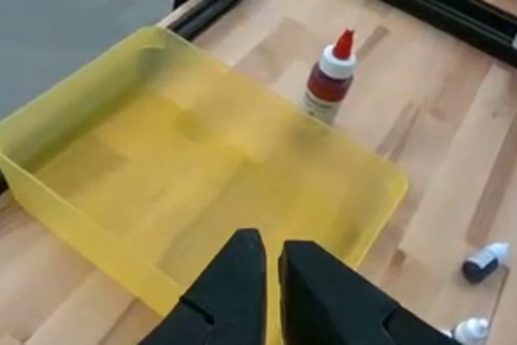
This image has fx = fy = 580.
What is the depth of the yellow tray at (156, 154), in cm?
46.4
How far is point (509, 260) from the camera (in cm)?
47.8
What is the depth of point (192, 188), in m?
0.47
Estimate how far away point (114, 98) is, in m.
0.51
